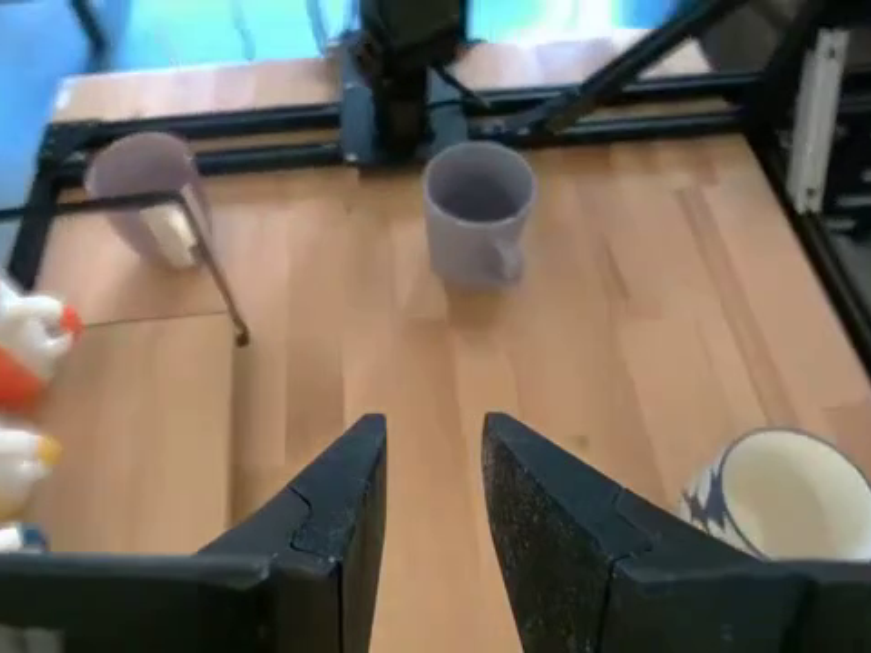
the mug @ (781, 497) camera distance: 33.6 centimetres
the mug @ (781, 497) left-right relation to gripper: right
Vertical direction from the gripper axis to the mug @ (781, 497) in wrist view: down
